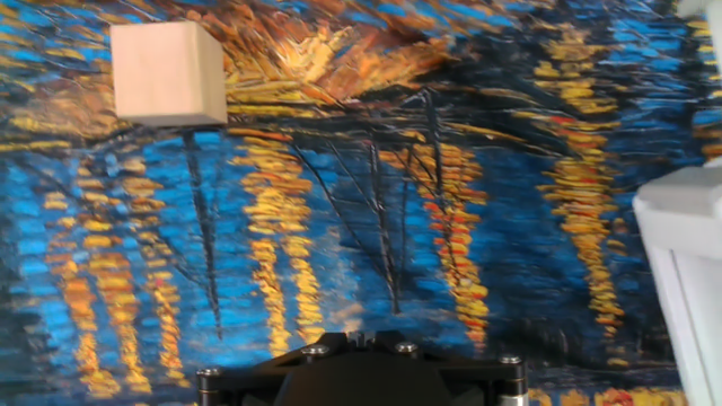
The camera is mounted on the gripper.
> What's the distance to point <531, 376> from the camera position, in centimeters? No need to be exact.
Approx. 42cm
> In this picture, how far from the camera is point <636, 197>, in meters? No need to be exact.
Approx. 0.41m
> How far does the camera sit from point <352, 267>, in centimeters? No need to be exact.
Approx. 41cm
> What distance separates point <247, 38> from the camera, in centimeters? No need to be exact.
Approx. 40cm
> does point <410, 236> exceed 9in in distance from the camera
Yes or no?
Yes
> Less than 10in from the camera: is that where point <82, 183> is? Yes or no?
No
